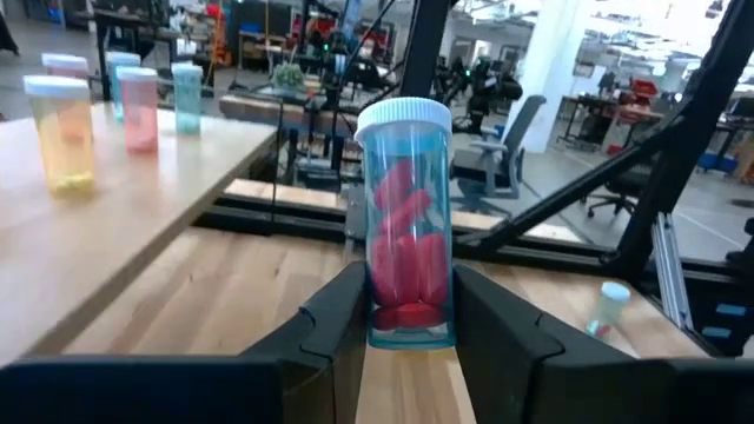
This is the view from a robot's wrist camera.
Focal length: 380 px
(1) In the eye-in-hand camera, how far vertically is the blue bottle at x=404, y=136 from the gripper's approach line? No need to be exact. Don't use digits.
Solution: up four centimetres
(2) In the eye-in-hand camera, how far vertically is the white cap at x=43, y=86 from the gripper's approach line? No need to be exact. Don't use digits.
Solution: up five centimetres
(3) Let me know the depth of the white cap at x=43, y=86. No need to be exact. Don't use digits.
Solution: nineteen centimetres
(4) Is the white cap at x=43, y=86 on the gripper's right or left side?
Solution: left
